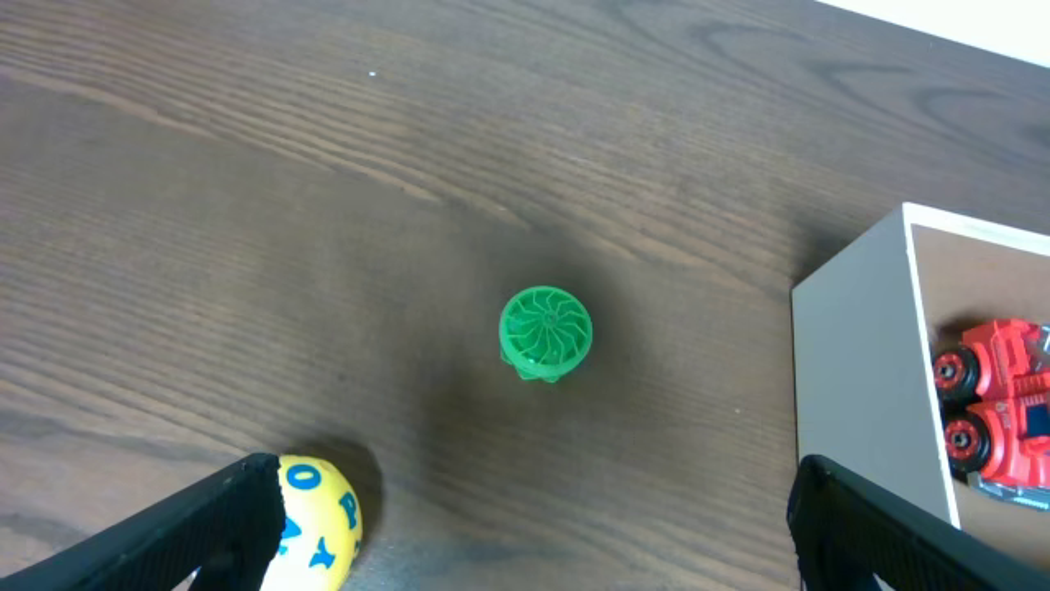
Which way, left or right in the image, would the green round toy be shoved if the yellow ball were pushed straight into it?
a: right b: left
a
Which way do you tap the yellow ball, right or left in this view, to close the gap between it and the green round toy?
a: left b: right
b
Ranked by vertical place in the image, with rank 1 nearest the top edge, which of the green round toy or the yellow ball has the lower-numbered rank?
a: the green round toy b: the yellow ball
a
Suppose the gripper picks items starting from the bottom of the frame and working up. Which of the green round toy or the yellow ball does it pick first?
a: the yellow ball b: the green round toy
a
